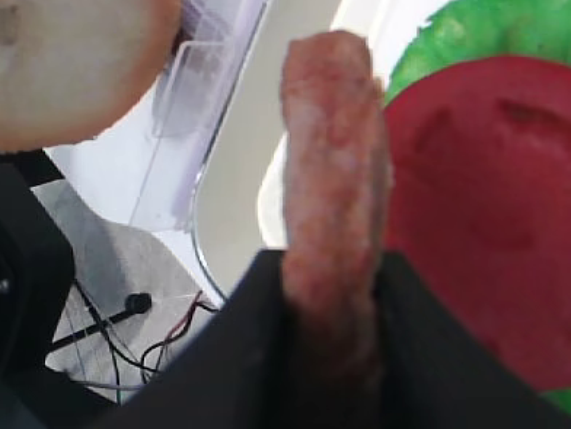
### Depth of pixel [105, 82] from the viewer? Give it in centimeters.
Somewhere near 27.4 centimeters.

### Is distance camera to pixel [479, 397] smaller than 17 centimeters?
yes

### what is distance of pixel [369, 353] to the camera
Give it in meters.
0.103 meters from the camera.

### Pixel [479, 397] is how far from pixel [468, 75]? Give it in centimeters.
Around 10.8 centimeters.

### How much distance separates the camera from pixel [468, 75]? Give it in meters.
Estimated at 0.167 meters.

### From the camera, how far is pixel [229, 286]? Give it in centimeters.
Roughly 26.2 centimeters.

